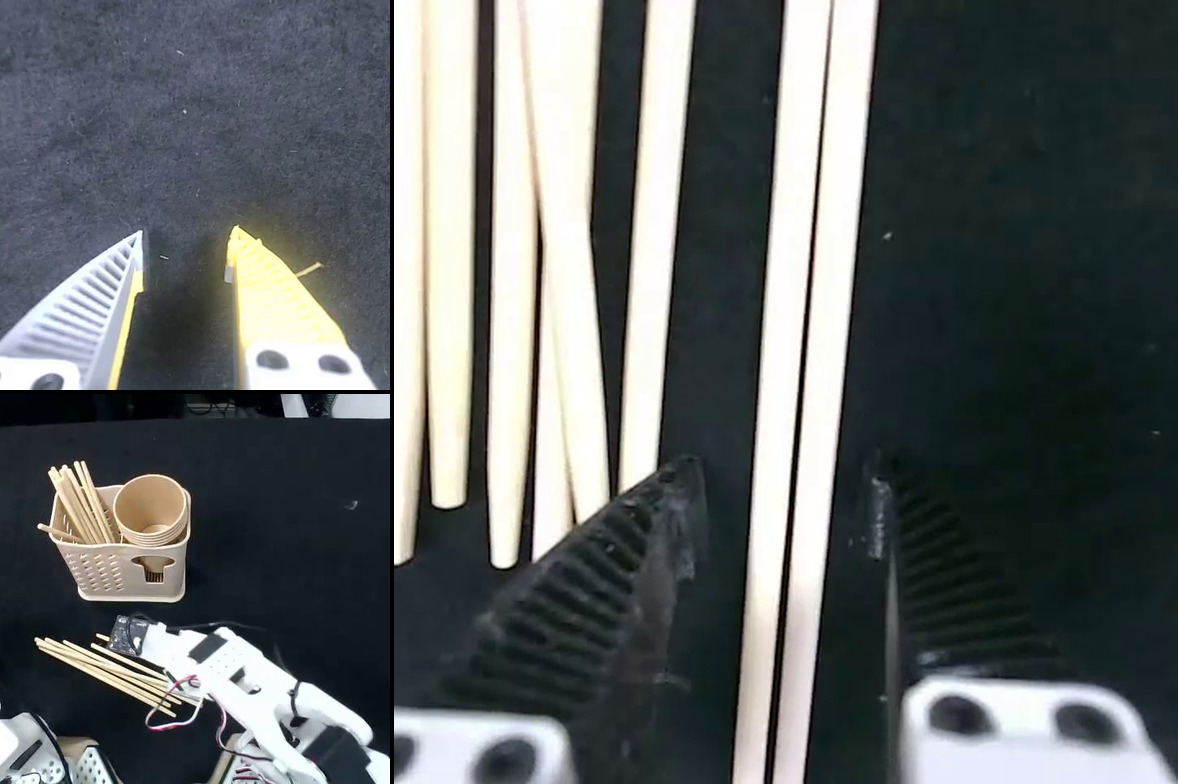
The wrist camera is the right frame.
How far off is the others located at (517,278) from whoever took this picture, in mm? 106
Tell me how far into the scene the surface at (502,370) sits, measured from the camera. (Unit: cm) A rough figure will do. 11
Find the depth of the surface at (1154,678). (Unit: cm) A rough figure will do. 14
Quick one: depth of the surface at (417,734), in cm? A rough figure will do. 7
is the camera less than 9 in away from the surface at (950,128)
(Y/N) Y.
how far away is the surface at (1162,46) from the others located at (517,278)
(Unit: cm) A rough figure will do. 10
